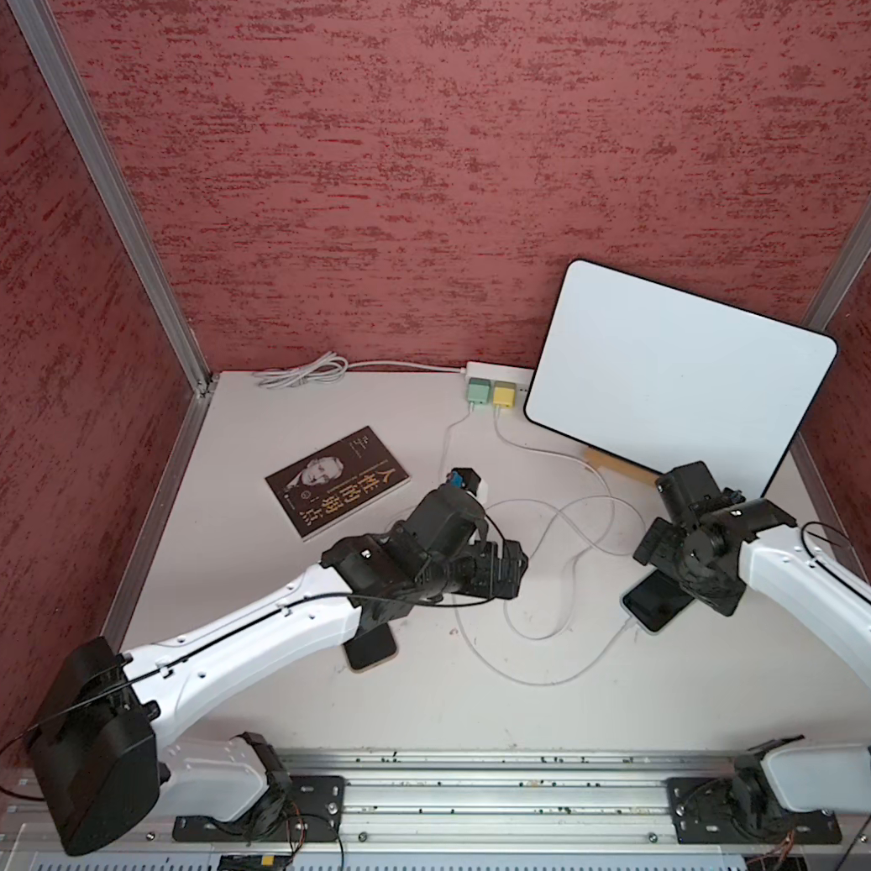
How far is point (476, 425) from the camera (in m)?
1.161
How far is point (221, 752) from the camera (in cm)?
59.1
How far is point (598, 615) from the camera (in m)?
0.920
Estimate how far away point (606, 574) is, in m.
0.960
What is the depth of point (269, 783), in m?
0.638
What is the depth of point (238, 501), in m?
1.039
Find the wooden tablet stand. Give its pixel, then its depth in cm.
(611, 464), 105.5 cm
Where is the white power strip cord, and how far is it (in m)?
(326, 369), 1.219 m
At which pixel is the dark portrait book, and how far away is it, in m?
(318, 487), 1.046 m
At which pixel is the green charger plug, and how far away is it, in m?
(479, 389), 1.182 m
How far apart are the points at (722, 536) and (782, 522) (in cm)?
5.8
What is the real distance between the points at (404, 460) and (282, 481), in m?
0.214
